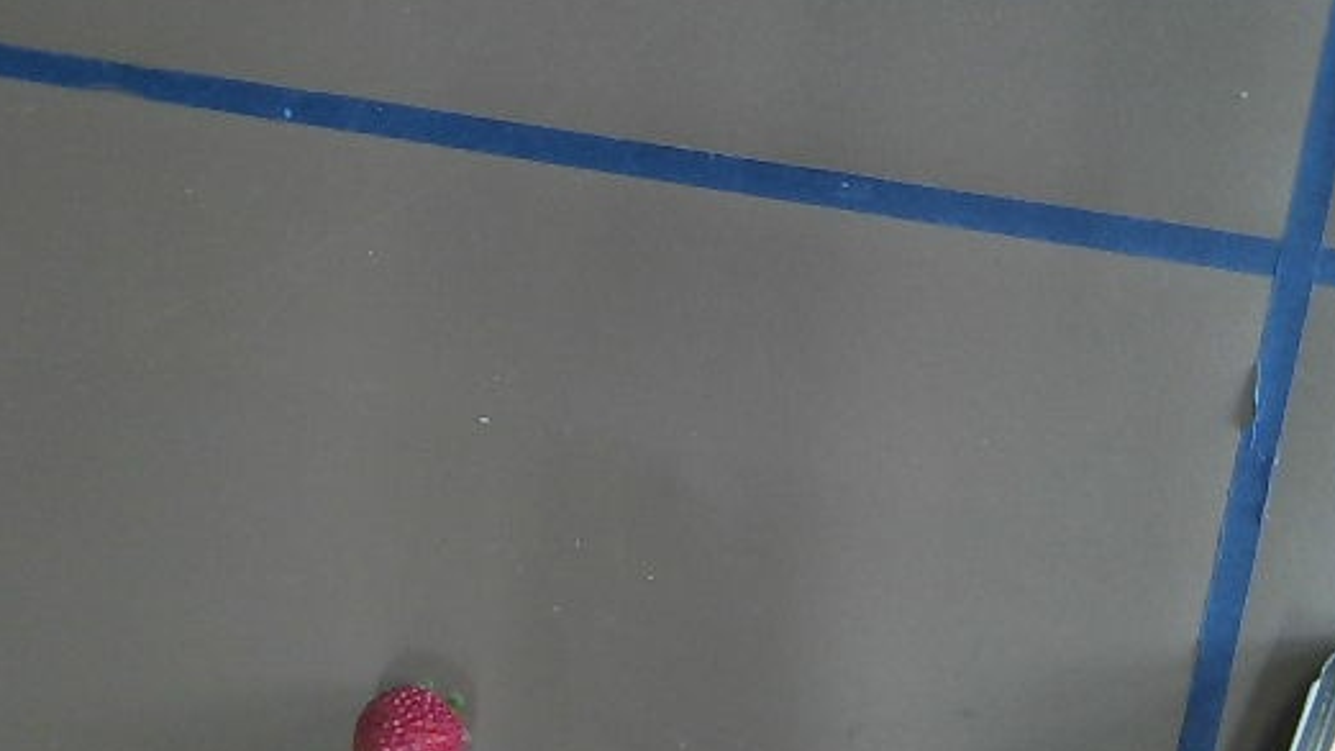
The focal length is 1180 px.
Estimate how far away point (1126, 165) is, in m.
0.319
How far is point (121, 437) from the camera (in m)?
0.357
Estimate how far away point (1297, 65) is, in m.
0.312
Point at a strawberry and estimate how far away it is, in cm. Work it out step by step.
Position in the image: (413, 739)
Edge pixels: (354, 742), (470, 742)
Size in pixels = 470 − 354 = 116 px
Real size ≈ 3.1 cm
Distance from the camera = focal length × real size / size in pixels = 1180 × 3.1 / 116 = 31.5 cm
